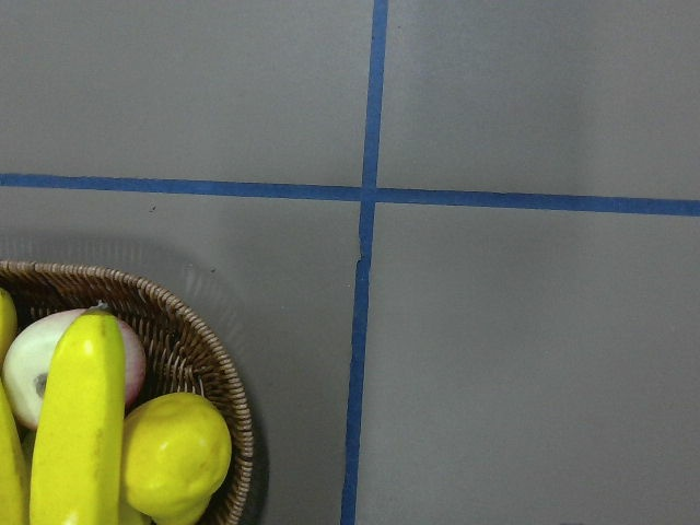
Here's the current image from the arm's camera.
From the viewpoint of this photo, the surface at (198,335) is 32.7 centimetres away.
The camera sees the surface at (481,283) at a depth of 34.2 centimetres.
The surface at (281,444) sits 35.9 centimetres from the camera.
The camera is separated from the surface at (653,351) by 32.8 centimetres.
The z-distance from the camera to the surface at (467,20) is 34.2 centimetres.
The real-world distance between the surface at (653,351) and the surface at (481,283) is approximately 11.7 centimetres.
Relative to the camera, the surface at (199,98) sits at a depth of 36.8 centimetres.
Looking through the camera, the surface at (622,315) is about 33.0 centimetres away.
